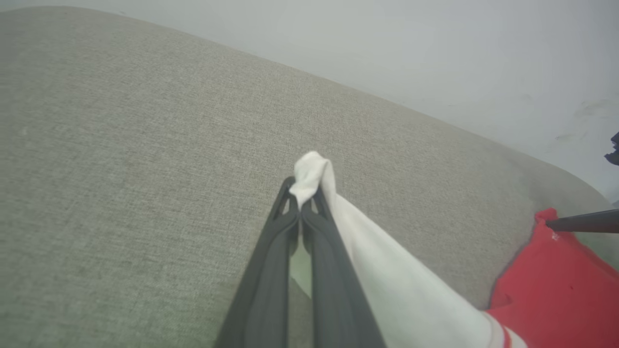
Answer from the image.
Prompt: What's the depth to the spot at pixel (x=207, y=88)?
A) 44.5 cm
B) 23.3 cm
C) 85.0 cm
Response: B)

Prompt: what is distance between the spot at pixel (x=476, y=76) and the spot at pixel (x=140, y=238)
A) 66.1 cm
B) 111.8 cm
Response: A)

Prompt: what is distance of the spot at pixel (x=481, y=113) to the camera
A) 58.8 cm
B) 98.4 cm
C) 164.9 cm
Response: A)

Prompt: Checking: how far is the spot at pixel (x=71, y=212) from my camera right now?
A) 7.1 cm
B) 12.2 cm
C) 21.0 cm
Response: B)

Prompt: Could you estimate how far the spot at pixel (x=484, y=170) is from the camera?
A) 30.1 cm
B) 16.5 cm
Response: A)

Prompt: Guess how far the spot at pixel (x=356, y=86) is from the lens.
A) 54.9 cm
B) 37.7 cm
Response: A)

